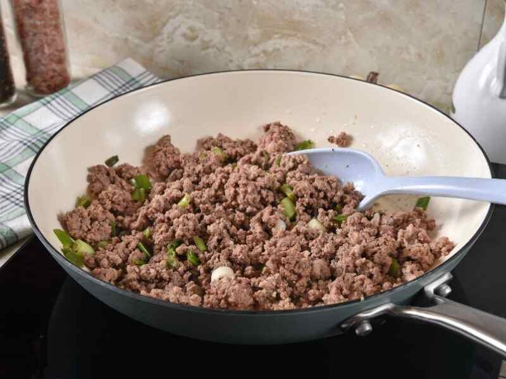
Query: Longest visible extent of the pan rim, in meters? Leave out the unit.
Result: 0.295
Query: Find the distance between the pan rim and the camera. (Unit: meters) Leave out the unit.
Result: 0.567
